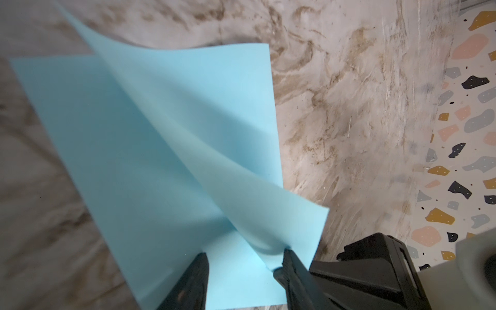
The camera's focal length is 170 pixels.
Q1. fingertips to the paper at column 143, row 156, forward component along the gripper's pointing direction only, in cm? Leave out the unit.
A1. 0.5

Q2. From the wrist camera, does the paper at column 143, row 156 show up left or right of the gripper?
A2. left

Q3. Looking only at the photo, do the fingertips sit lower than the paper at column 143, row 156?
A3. yes

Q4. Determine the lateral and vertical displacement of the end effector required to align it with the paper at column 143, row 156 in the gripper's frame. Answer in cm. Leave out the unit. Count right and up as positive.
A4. (-4.1, 5.7)

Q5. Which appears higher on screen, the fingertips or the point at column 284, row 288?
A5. the fingertips

